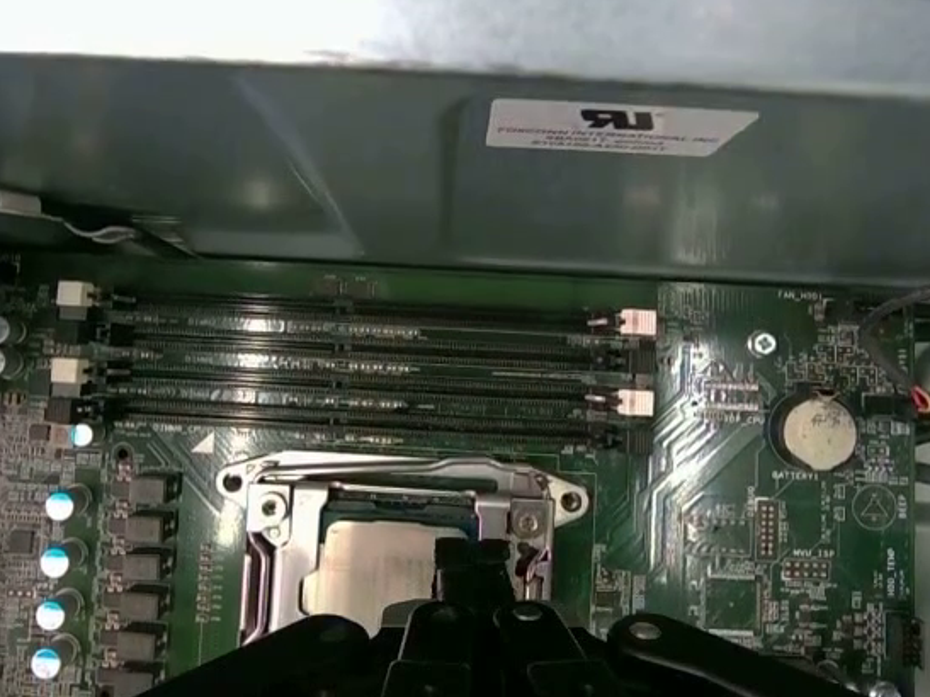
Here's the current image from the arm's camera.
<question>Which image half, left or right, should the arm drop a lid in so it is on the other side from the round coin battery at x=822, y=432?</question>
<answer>Left</answer>
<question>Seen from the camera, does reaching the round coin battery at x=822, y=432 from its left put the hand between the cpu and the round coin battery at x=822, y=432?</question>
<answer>Yes</answer>
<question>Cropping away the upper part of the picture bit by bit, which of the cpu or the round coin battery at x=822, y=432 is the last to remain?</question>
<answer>The cpu</answer>
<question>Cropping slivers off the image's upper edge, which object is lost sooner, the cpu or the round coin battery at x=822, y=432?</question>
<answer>The round coin battery</answer>
